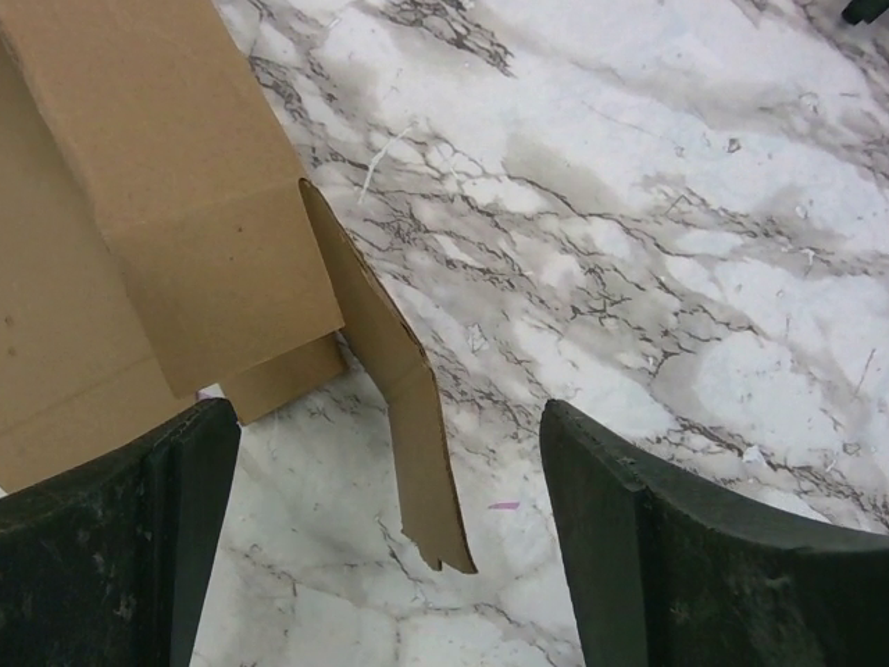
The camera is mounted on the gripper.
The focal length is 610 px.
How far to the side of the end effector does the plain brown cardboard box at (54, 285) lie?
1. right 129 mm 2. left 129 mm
2
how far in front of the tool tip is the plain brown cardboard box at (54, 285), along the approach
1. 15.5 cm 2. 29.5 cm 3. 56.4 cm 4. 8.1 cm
4
